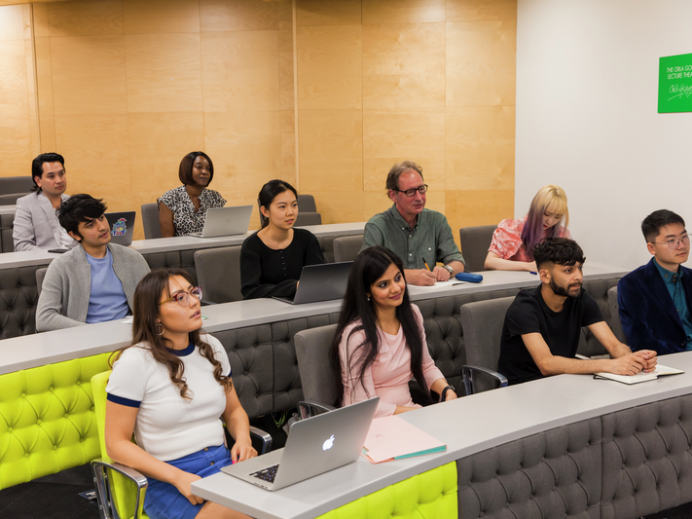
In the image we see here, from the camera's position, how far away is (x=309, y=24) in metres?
6.82

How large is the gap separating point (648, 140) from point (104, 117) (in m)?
5.59

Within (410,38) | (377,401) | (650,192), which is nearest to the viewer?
(377,401)

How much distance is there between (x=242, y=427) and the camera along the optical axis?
2.33 m

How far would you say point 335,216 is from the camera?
7042mm

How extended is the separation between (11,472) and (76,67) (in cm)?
633

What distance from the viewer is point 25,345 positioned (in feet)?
8.40

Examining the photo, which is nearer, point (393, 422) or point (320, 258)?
point (393, 422)

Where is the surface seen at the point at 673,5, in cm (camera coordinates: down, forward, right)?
(-170, 475, 220)

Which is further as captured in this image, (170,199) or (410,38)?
(410,38)

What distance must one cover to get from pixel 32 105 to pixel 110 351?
6.31 meters

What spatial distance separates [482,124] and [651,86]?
75.1 inches

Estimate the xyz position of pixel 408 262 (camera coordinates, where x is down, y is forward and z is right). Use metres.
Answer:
(0.02, 3.86, 0.34)

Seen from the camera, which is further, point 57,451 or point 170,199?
point 170,199

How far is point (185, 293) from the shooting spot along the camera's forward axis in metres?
2.21

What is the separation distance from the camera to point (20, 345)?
101 inches

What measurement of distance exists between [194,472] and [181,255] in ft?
8.29

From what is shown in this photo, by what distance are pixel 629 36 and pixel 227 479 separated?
4697 mm

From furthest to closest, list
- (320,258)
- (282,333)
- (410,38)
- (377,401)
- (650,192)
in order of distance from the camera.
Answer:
(410,38) > (650,192) > (320,258) > (282,333) > (377,401)

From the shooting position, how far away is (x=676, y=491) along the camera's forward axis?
7.70 feet

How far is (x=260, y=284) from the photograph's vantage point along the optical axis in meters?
3.54

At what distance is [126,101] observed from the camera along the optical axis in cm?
771

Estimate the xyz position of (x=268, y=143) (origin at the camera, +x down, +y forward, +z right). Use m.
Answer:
(-1.29, 7.81, -0.87)
